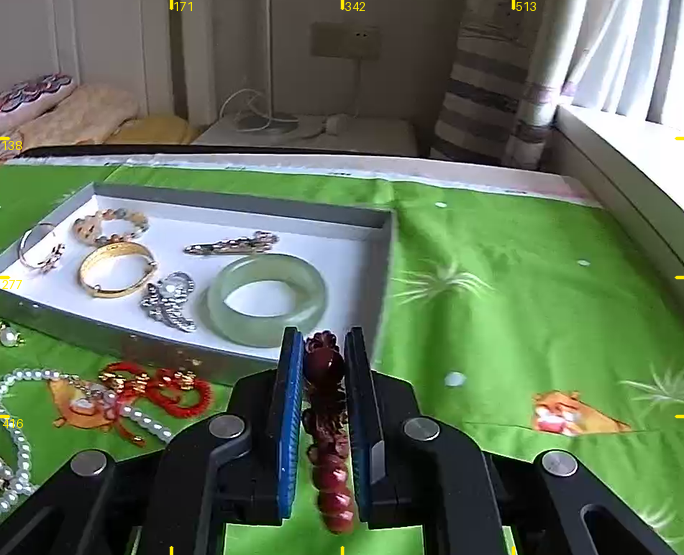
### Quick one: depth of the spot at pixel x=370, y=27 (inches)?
38.7 inches

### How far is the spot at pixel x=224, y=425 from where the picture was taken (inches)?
3.0 inches

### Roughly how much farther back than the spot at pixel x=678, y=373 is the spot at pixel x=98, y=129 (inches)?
27.3 inches

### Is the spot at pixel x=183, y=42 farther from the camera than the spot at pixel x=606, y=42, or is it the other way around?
the spot at pixel x=183, y=42

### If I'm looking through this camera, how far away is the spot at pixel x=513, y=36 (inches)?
26.4 inches

